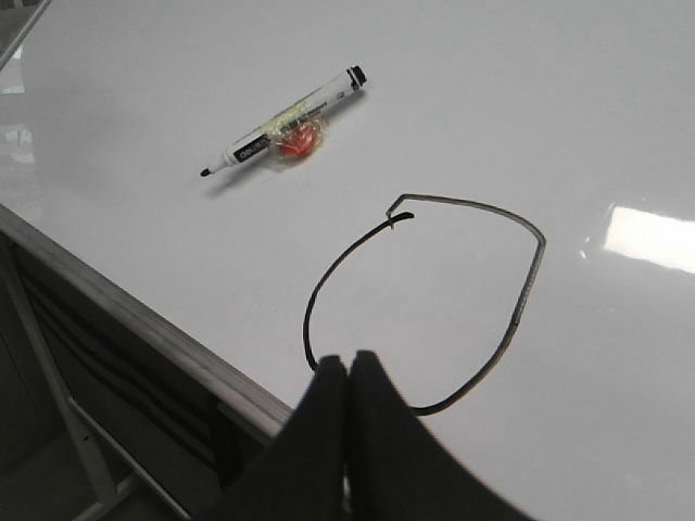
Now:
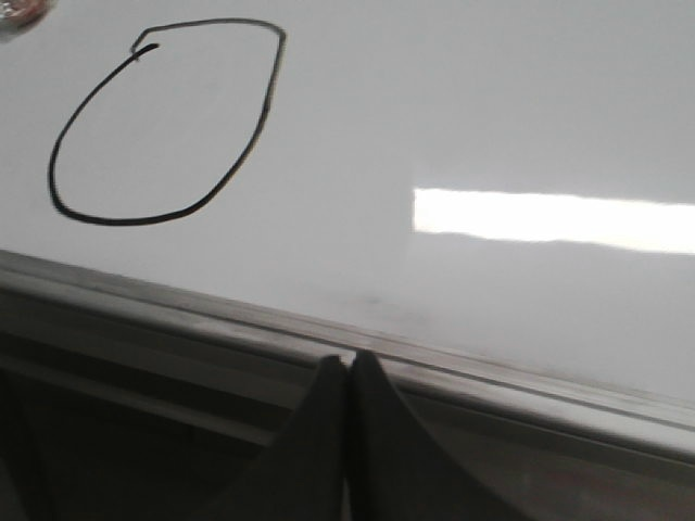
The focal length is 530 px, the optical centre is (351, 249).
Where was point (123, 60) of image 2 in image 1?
[378, 222]
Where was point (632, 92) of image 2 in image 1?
out of view
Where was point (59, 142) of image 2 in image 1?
[315, 294]
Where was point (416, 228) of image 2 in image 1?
out of view
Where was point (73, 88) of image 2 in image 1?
[331, 240]
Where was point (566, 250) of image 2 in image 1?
out of view
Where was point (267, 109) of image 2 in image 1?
[516, 323]
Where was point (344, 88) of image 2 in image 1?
[603, 325]
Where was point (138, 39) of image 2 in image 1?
[394, 203]
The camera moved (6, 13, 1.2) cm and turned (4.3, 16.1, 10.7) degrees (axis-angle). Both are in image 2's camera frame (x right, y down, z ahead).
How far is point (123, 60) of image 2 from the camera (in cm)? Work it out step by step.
Same point in image 1: (378, 222)
Lens distortion: small
With the camera's turn undone = (378, 222) rotated by (-4.3, -16.1, -10.7) degrees = (226, 271)
Shift in y = 271 - 60 = 211 px
Pixels from centre = 271 - 249 = 22 px
Depth = (focal length * move down - pixels from centre * move ahead) / shift = (530 * 13 - 22 * 1.2) / 211 = (6890 - 26.4) / 211 = 6863.6 / 211 = 32.5 cm
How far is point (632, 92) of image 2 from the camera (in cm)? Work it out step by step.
Same point in image 1: out of view, so can't triangulate
Estimated depth ≈ 25.1 cm
